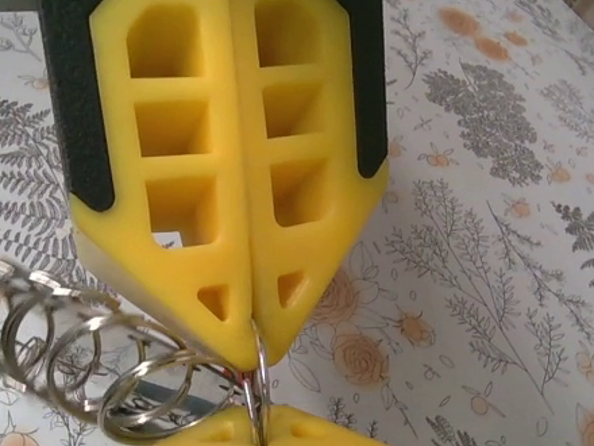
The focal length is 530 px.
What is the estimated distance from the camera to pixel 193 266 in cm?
7.8

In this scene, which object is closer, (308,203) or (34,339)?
(308,203)

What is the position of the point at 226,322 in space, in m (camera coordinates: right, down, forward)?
(-0.011, 0.015, 0.081)

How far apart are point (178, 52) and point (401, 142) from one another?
30.9 cm

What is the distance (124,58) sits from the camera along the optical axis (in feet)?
0.233

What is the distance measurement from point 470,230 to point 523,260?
3.6 centimetres

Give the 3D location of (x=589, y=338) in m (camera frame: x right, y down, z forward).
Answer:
(0.168, 0.067, 0.316)

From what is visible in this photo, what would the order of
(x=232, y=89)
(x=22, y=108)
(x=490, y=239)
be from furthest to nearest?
(x=490, y=239), (x=22, y=108), (x=232, y=89)

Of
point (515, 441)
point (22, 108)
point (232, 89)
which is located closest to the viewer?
point (232, 89)

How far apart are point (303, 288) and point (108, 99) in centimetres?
4.2

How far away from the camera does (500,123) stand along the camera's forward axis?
417 mm

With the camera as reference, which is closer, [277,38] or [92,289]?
[277,38]

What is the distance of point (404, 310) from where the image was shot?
0.964 ft

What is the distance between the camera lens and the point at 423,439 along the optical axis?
0.254 m

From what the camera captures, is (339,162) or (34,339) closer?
(339,162)

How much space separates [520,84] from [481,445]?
12.30 inches

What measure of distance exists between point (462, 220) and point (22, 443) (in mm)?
275

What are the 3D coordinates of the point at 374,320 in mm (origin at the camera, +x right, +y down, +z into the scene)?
(41, 52, 285)

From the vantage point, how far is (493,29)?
0.499m

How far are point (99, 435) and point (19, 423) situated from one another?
0.033 metres

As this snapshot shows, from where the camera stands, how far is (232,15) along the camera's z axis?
77 mm

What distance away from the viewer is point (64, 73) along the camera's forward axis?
0.068 m

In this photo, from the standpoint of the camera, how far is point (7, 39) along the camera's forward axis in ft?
1.100
